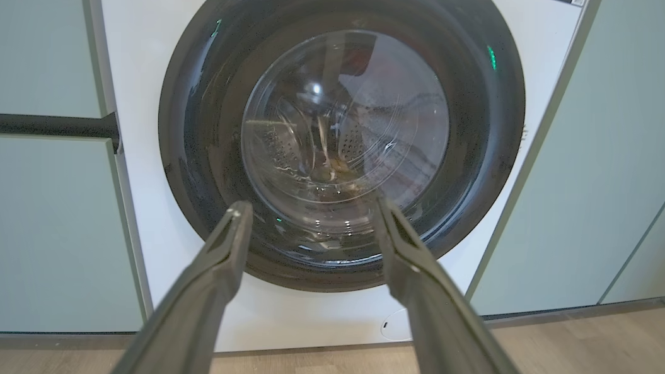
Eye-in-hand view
Q: For the log: distance between the spot at column 449, row 3 and the dark round door @ column 341, row 122? Tell me briefly.
A: About 19.6 cm.
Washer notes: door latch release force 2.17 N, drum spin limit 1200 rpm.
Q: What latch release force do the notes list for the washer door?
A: 2.17 N
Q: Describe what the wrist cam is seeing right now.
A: A white front-loading washing machine with a dark round door sits between pale green-blue cabinet panels. Two gripper fingers reach in from the bottom of the frame, pointing toward the door. The floor below looks like light wood.
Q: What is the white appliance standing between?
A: It stands between pale green-blue cabinet panels on its left and right.
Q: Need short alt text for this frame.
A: Gripper facing a front-loading washer
Q: From the camera, how far is the dark round door @ column 341, row 122? Tell me briefly.
A: Maybe 44.1 cm.
